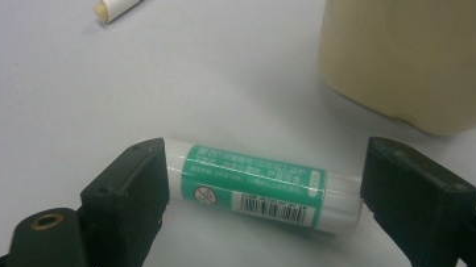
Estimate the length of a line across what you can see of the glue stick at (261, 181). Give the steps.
True span ≈ 2.3 cm
Edges: (254, 215), (266, 159)
Span in pixels = √((266 - 254)² + (215 - 159)²) = 57 px
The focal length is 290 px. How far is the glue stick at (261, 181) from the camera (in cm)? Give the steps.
Distance from the camera = focal length × true span / span in pixels = 290 × 2.3 / 57 = 11.7 cm
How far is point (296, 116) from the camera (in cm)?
14.9
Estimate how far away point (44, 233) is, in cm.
6.2
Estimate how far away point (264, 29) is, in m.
0.174
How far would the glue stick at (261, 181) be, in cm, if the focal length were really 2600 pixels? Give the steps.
Distance from the camera = focal length × true span / span in pixels = 2600 × 2.3 / 57 = 104.9 cm
